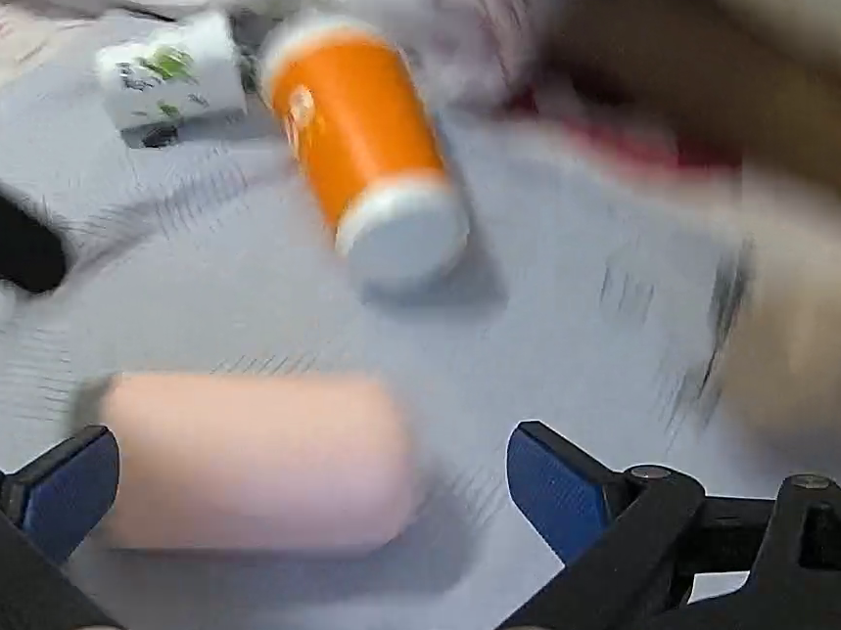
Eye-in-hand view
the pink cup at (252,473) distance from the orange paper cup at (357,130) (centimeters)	18.2
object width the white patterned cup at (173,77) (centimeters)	5.9
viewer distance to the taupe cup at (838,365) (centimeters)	23.5
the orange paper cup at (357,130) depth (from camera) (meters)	0.337
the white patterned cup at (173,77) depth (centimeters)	40.4
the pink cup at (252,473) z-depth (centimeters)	21.3
